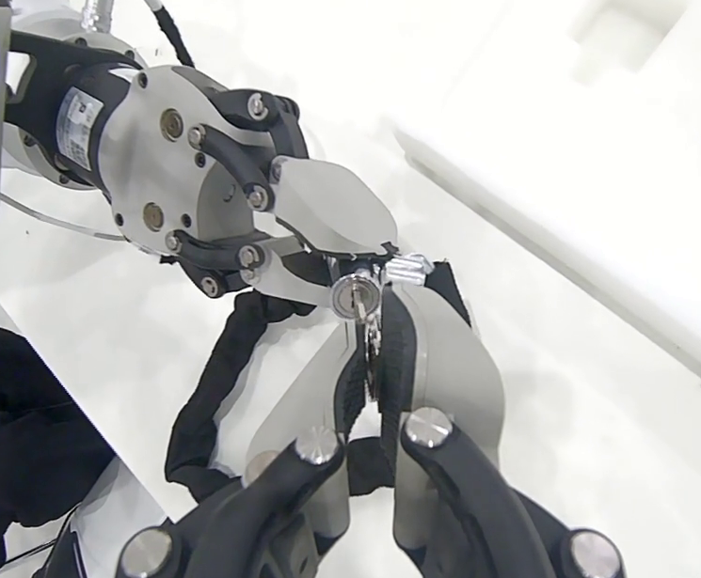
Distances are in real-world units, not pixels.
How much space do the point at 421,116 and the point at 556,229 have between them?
9.1 centimetres

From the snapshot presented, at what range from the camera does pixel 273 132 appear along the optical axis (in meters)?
0.177

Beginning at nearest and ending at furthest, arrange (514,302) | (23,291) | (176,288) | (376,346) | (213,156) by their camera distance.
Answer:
1. (376,346)
2. (213,156)
3. (514,302)
4. (176,288)
5. (23,291)

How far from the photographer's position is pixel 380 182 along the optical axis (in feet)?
0.939

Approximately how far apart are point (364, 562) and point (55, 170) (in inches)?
10.65

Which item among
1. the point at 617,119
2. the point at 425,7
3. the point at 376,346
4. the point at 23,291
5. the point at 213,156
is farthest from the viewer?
the point at 23,291

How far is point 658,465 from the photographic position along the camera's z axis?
21.2 centimetres

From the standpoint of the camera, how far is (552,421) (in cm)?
23.4

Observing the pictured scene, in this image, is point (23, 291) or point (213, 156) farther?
point (23, 291)

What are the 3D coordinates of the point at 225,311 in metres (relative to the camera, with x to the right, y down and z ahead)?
(-0.089, 0.017, 0.319)

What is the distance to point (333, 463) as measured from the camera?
82 mm

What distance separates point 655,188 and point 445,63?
0.122 meters

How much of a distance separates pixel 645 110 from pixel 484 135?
0.077 m

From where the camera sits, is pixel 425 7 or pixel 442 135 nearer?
pixel 442 135

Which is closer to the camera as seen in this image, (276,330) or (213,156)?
(213,156)

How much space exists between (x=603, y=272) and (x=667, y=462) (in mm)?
109

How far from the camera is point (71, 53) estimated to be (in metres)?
0.195

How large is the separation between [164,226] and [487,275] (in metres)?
0.168

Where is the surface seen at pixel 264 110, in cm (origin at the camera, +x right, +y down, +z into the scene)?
(-3.3, -6.5, 17.2)

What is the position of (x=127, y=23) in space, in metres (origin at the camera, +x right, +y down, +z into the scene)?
(-0.177, -0.209, 0.374)

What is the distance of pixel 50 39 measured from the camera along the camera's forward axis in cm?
18.7

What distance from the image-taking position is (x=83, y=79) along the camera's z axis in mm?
197

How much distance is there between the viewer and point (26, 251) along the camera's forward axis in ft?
1.274
